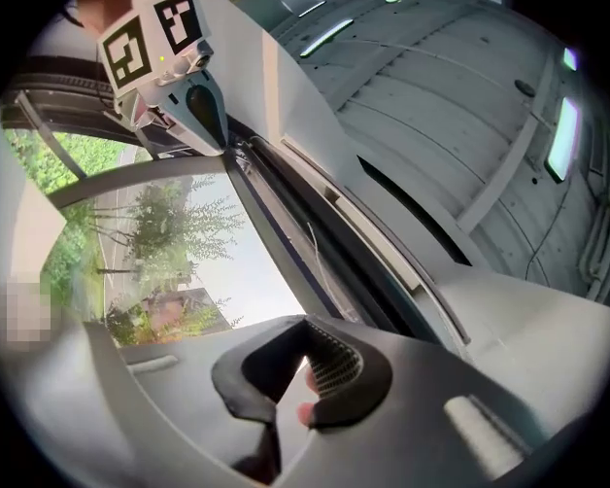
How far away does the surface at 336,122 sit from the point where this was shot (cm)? Somewhere near 48.5 cm.
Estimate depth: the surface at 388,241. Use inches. Roughly 10.7 in from the viewpoint.
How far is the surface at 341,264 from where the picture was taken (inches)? 7.9 in or so.
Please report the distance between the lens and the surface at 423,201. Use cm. 73.2 cm, roughly.
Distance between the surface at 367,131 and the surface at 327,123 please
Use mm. My estimate is 983 mm.
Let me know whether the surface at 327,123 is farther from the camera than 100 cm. nope
